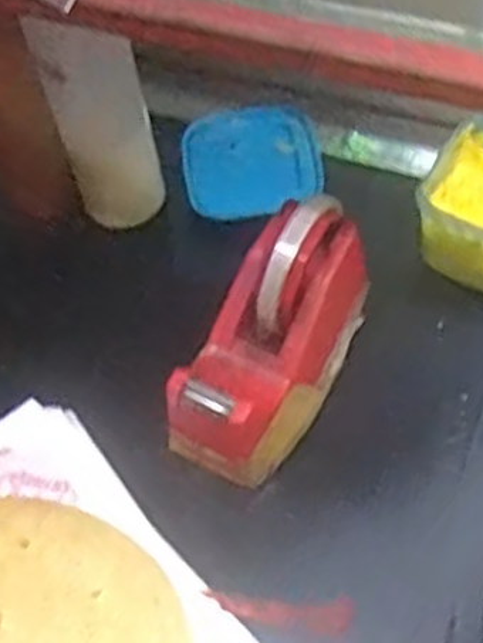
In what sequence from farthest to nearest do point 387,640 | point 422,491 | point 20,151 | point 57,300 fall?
point 57,300 → point 20,151 → point 422,491 → point 387,640

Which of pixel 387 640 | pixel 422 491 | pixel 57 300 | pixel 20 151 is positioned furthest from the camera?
pixel 57 300

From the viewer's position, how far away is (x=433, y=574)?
0.554m

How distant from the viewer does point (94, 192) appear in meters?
0.708

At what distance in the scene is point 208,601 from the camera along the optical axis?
54.0 cm

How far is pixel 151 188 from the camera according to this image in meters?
0.727

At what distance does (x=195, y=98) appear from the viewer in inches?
28.15

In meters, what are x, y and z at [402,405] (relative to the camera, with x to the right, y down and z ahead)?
(0.104, 0.054, 0.625)

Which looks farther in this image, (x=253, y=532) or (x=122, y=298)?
(x=122, y=298)

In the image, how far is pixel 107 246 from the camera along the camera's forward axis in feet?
2.408

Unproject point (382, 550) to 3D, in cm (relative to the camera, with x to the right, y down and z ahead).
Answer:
(8.4, 13.6, 56.7)

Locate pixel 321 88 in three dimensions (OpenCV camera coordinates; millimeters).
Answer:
(60, -172, 741)

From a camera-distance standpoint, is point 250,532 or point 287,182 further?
point 287,182

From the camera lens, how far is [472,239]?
2.050 feet

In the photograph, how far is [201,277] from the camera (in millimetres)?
770

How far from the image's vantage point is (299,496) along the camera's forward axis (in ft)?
1.931

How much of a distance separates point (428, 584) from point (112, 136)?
1.217 feet

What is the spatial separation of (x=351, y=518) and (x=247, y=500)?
6.4 centimetres

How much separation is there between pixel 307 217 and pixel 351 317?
0.097m

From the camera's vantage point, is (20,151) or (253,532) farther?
(20,151)

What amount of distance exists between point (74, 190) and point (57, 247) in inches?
1.74

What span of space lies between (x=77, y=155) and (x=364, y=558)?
0.335 metres

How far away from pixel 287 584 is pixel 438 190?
0.291m
